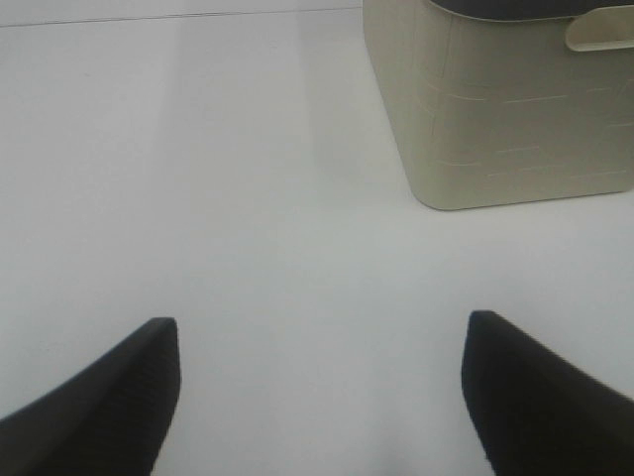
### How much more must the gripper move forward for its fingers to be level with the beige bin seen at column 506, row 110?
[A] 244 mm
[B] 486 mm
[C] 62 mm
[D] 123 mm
[A] 244 mm

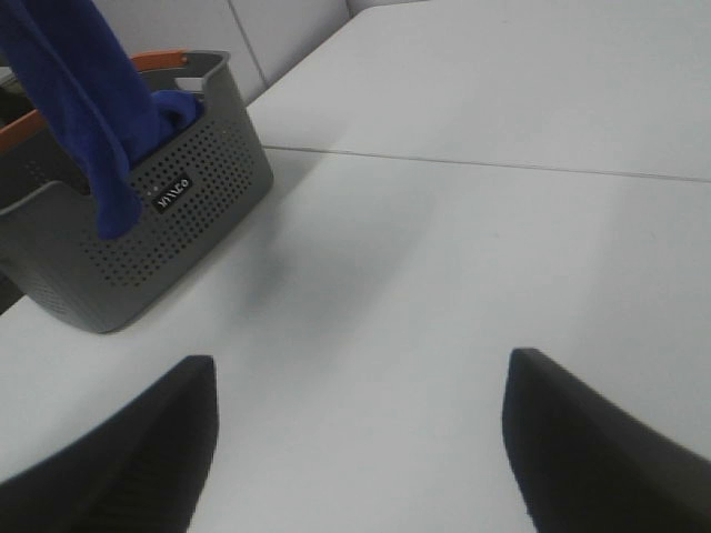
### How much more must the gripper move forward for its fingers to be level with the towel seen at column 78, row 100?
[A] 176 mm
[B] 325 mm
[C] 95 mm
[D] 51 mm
[B] 325 mm

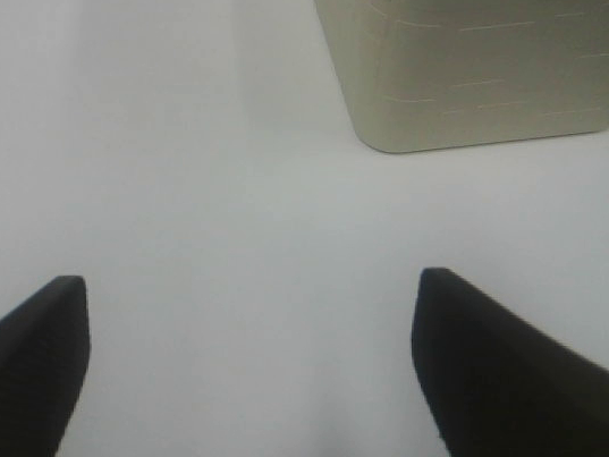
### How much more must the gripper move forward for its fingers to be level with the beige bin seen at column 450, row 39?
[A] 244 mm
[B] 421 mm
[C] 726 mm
[A] 244 mm

